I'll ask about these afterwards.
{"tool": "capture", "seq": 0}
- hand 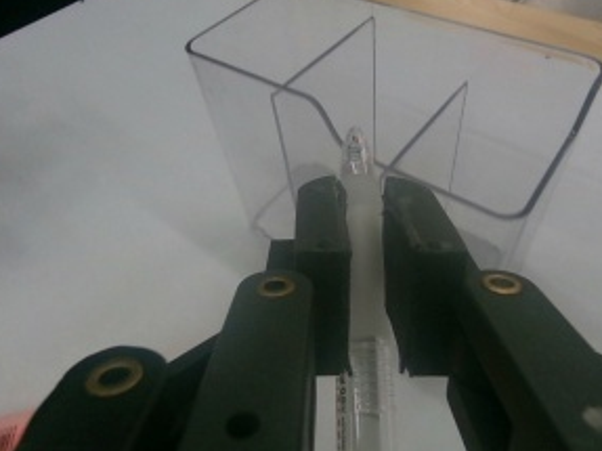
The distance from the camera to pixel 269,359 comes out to 5.9 cm.
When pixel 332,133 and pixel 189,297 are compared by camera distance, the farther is pixel 189,297.
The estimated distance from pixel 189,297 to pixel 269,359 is 16.7 cm.
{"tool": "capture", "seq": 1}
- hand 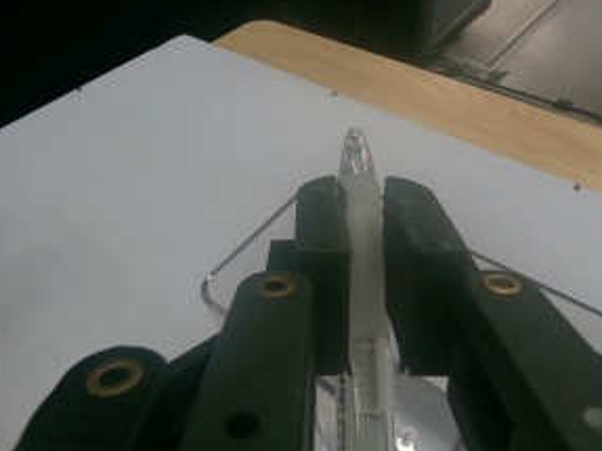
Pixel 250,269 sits 27.1 cm from the camera.
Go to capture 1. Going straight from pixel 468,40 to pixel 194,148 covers 175.0 cm.
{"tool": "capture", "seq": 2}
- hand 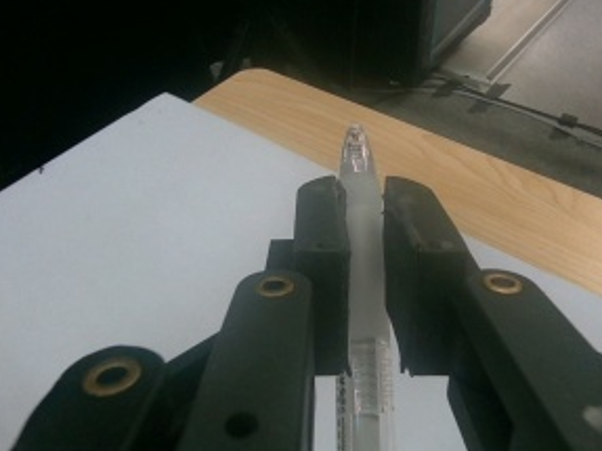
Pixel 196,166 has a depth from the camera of 35.0 cm.
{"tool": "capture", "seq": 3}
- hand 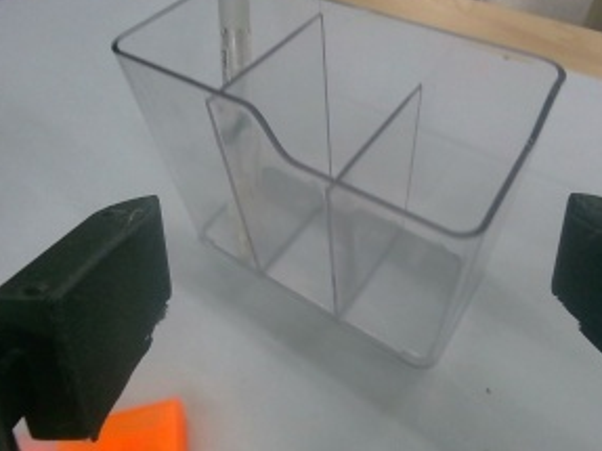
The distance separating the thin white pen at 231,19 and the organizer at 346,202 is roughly 9.1 cm.
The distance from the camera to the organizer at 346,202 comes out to 12.6 cm.
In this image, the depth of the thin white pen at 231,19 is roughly 17.0 cm.
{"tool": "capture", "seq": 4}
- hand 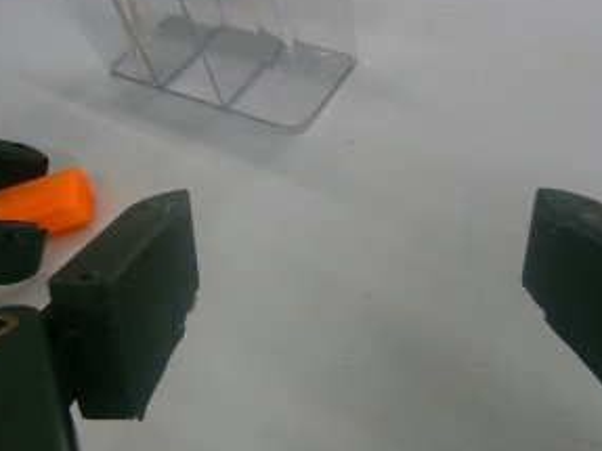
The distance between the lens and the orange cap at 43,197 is 18.3 cm.
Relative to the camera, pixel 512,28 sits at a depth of 22.4 cm.
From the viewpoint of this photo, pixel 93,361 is 7.1 cm away.
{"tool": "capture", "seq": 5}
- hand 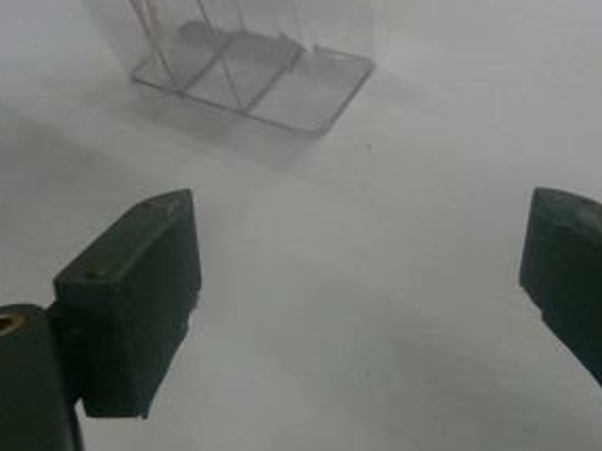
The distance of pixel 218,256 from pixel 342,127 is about 8.1 cm.
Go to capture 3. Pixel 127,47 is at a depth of 15.2 cm.
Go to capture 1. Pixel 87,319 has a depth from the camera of 25.9 cm.
